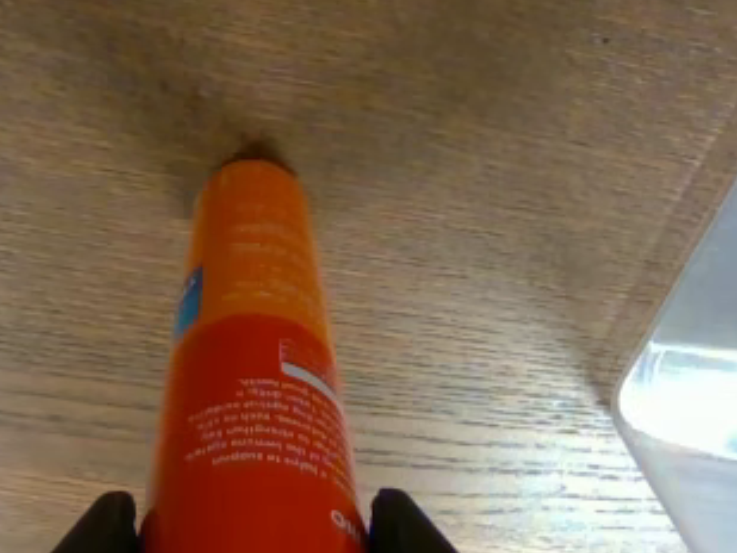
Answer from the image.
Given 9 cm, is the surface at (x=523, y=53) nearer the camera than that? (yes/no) No.
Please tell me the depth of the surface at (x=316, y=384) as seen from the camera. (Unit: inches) Approximately 4 in.
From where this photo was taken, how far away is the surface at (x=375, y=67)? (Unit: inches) Approximately 7 in.
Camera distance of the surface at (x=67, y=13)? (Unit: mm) Approximately 164 mm.
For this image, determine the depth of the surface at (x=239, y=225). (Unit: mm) Approximately 148 mm.
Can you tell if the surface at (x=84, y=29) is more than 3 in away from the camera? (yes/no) Yes.
